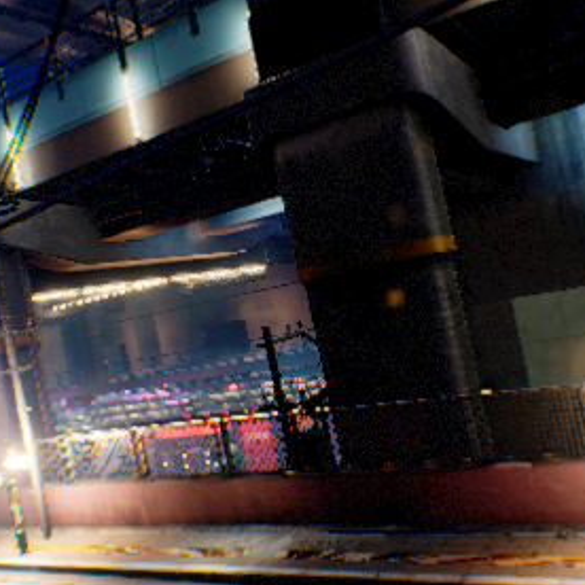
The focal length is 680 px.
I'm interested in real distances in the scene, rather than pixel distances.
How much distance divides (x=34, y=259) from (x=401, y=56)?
14522mm

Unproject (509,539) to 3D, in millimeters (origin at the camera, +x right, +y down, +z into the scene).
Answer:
(3496, 3932, 10910)

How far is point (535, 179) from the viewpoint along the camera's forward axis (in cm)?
2118

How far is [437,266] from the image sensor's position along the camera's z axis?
13665 millimetres

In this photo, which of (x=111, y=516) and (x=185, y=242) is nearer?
(x=111, y=516)

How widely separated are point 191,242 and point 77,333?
40332 millimetres

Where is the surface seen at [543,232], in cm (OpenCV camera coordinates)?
(799, -195, 2122)

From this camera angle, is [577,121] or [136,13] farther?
[577,121]

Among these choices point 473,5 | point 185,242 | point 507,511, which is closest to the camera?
point 507,511

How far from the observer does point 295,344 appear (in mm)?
64859

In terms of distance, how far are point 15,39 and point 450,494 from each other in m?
39.7

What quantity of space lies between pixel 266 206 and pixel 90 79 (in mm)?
9565

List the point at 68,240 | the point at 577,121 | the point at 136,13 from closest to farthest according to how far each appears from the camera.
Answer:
the point at 136,13 < the point at 577,121 < the point at 68,240

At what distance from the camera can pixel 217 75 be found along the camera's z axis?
16457 mm

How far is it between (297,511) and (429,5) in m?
10.5

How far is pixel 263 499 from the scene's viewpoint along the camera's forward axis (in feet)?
46.3

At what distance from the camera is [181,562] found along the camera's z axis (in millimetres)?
13136

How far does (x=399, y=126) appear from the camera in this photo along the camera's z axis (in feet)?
44.0

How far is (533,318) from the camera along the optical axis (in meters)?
21.7

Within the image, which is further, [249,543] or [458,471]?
[249,543]

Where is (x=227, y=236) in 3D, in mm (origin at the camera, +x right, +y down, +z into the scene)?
(-2816, -2543, 30056)

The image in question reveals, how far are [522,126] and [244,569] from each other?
14.7 meters

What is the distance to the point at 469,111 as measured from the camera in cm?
1537
